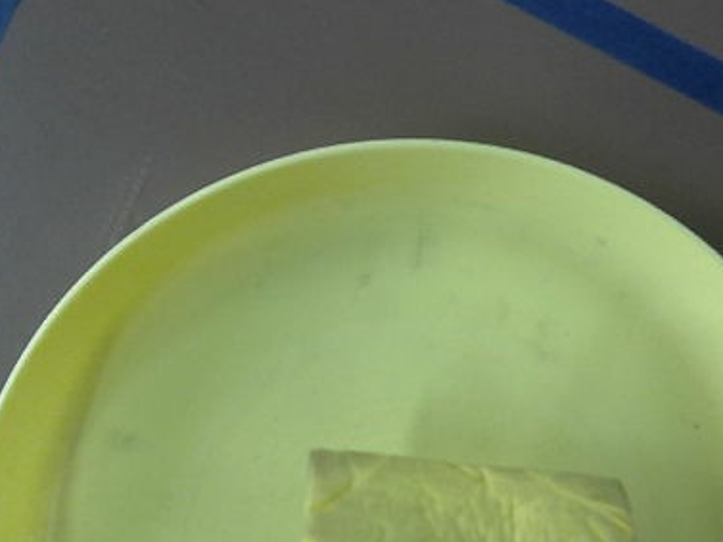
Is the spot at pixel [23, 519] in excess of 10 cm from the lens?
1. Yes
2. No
1. Yes

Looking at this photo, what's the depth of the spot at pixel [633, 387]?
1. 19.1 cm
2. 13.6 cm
1. 19.1 cm

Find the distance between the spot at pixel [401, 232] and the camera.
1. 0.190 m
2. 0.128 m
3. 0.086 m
1. 0.190 m

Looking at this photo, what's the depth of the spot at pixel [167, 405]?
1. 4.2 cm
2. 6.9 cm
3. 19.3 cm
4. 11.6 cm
3. 19.3 cm

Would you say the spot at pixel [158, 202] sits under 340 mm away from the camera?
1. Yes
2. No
1. Yes

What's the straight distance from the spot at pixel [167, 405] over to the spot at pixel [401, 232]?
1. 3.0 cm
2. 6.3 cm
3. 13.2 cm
2. 6.3 cm

